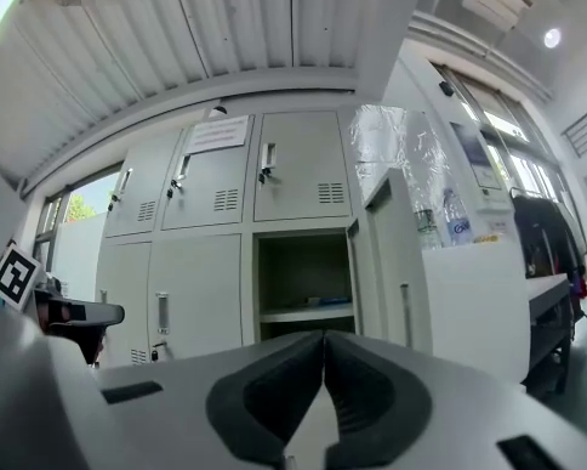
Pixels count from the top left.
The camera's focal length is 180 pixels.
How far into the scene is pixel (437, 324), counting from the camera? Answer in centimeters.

About 29.4 cm.

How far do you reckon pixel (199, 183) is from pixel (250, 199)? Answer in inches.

About 7.3 in.

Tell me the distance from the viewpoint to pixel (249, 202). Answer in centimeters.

About 50.0 cm.

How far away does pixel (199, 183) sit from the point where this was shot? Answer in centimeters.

About 53.8 cm.

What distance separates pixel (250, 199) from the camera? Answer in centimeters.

About 50.2 cm.

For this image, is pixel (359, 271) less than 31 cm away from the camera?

No.

